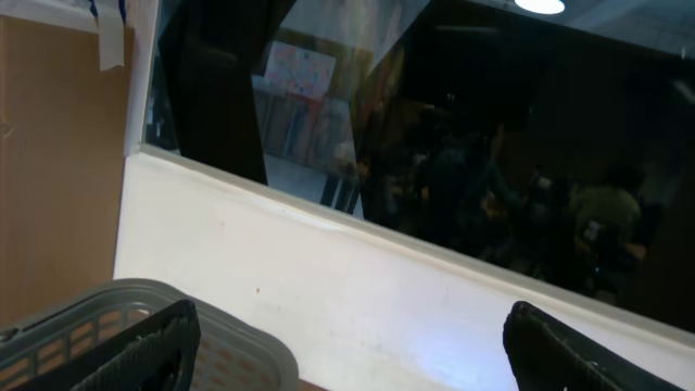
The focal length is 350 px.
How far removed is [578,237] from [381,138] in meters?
0.396

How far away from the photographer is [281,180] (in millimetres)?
715

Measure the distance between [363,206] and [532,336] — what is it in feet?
2.012

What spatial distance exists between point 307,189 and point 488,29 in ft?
1.405

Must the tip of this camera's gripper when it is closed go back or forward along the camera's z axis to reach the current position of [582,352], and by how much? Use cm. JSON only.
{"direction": "back", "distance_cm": 2.9}

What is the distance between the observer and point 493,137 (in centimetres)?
61.8

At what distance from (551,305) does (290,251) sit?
489 millimetres

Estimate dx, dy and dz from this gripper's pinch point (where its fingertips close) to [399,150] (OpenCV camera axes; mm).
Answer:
(92, -118, 560)

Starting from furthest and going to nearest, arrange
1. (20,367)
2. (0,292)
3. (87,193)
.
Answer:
(87,193) > (0,292) > (20,367)

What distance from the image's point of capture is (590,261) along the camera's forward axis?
2.076ft

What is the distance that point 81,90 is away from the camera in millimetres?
585

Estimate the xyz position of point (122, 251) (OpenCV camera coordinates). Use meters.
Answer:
(-0.507, 0.123, 0.777)

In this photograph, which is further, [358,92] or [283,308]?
[283,308]

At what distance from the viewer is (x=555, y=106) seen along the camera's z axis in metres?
0.587

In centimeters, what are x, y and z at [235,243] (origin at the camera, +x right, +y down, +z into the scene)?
(-23.4, 9.7, 71.8)

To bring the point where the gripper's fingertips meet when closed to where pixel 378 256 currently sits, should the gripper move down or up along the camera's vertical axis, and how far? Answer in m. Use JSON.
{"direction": "down", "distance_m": 0.081}

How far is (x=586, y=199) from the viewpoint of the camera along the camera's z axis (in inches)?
24.04

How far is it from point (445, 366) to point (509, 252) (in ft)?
0.849

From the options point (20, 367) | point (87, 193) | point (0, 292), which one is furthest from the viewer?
point (87, 193)

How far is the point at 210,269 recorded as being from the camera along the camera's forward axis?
744 millimetres

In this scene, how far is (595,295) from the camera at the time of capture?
644 mm

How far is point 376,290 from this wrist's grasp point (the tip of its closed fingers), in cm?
60.9

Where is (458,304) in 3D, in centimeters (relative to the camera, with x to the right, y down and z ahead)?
(20.4, 20.3, 65.9)

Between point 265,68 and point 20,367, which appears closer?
point 20,367

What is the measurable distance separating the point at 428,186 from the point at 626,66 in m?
0.364

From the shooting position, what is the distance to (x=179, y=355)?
8.6 centimetres

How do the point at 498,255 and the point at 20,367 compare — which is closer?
the point at 20,367
